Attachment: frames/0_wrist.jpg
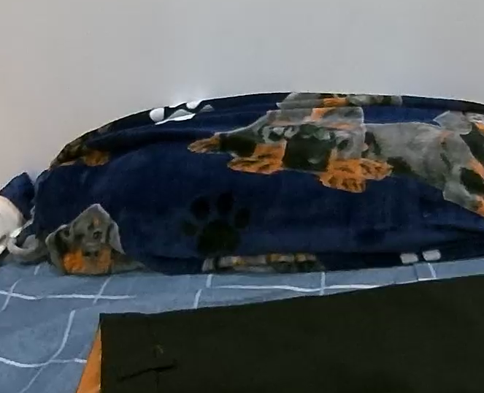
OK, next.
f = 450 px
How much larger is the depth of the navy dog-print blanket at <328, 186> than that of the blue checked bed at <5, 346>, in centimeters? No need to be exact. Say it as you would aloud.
Nine centimetres.
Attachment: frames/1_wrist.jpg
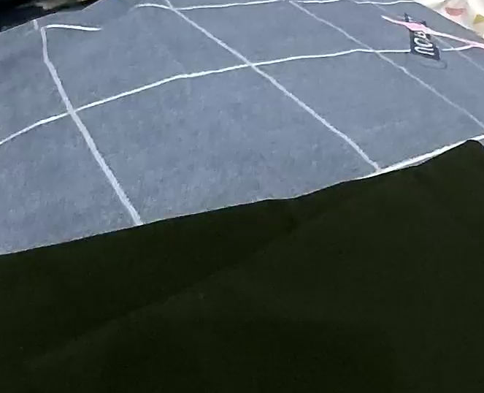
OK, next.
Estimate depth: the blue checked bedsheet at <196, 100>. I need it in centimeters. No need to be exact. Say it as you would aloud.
Twenty-six centimetres.
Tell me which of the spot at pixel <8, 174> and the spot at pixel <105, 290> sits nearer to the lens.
The spot at pixel <105, 290>.
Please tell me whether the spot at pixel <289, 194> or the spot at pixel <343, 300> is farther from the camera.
The spot at pixel <289, 194>.
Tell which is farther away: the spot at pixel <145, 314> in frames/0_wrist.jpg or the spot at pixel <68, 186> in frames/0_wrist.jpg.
The spot at pixel <68, 186> in frames/0_wrist.jpg.
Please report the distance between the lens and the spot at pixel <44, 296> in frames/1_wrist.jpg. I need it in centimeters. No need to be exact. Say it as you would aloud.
Thirteen centimetres.
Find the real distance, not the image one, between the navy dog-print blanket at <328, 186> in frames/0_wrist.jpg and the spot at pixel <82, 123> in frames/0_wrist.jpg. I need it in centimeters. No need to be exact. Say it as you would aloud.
Forty centimetres.
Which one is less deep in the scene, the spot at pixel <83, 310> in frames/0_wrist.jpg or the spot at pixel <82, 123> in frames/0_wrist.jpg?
The spot at pixel <83, 310> in frames/0_wrist.jpg.
